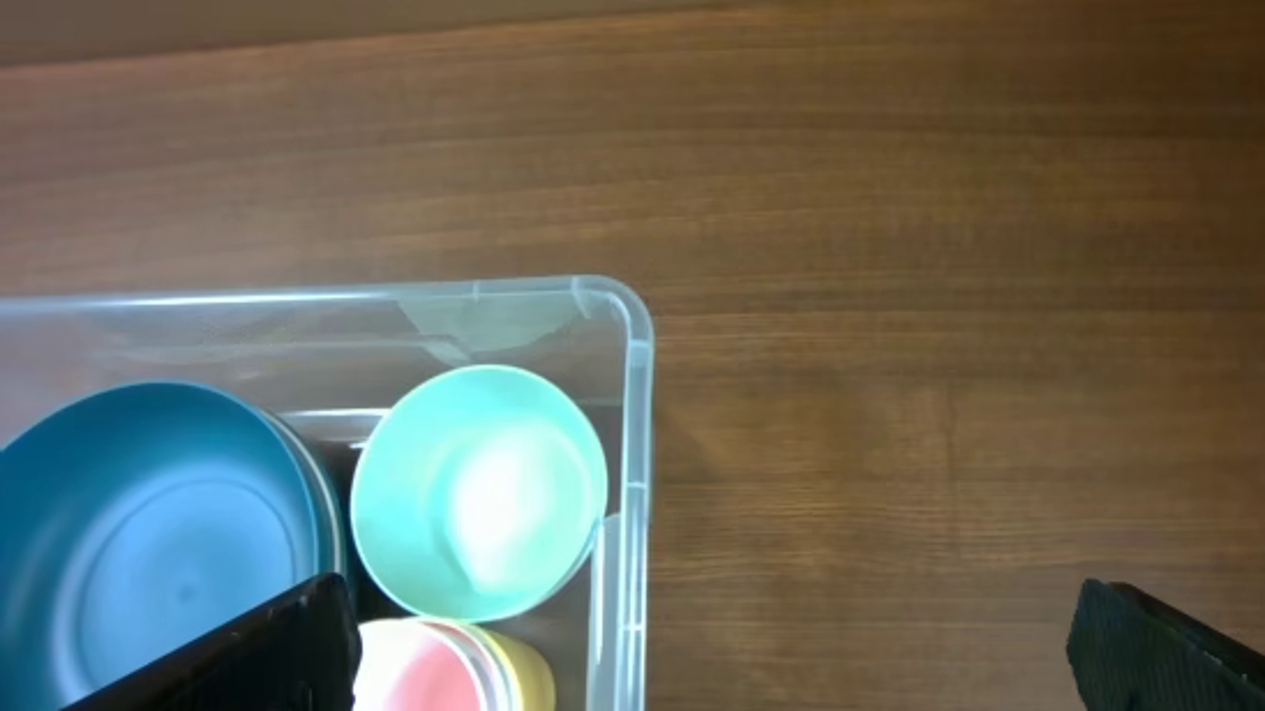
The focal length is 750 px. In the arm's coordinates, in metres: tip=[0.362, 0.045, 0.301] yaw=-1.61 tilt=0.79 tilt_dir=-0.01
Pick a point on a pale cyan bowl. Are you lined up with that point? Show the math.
Pale cyan bowl: at (478, 476)
Spot straight below the gripper: (752, 619)
Error right in the picture: about -0.145 m
Error up in the picture: about 0.070 m
Picture right, in the arm's axes = (cos(yaw), sin(yaw)) = (cos(-1.61), sin(-1.61)) = (-0.039, -0.999)
Picture up, in the arm's axes = (-sin(yaw), cos(yaw)) = (0.999, -0.039)
Move = error right * picture right + error up * picture up = -0.145 * (-0.039, -0.999) + 0.070 * (0.999, -0.039) = (0.076, 0.142) m
Target = tip + move = (0.362, 0.045) + (0.076, 0.142) = (0.438, 0.187) m
Distance to move = sqrt(0.076^2 + 0.142^2) = 0.161 m
Lined up (within 0.02 m)? 0.161 >= 0.02, so no
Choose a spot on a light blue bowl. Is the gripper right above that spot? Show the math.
Light blue bowl: at (167, 511)
Spot straight below the gripper: (752, 619)
Error right in the picture: about -0.310 m
Error up in the picture: about 0.051 m
Picture right, in the arm's axes = (cos(yaw), sin(yaw)) = (cos(-1.61), sin(-1.61)) = (-0.039, -0.999)
Picture up, in the arm's axes = (-sin(yaw), cos(yaw)) = (0.999, -0.039)
Move = error right * picture right + error up * picture up = -0.310 * (-0.039, -0.999) + 0.051 * (0.999, -0.039) = (0.063, 0.308) m
Target = tip + move = (0.362, 0.045) + (0.063, 0.308) = (0.425, 0.353) m
Distance to move = sqrt(0.063^2 + 0.308^2) = 0.314 m
Lined up (within 0.02 m)? 0.314 >= 0.02, so no
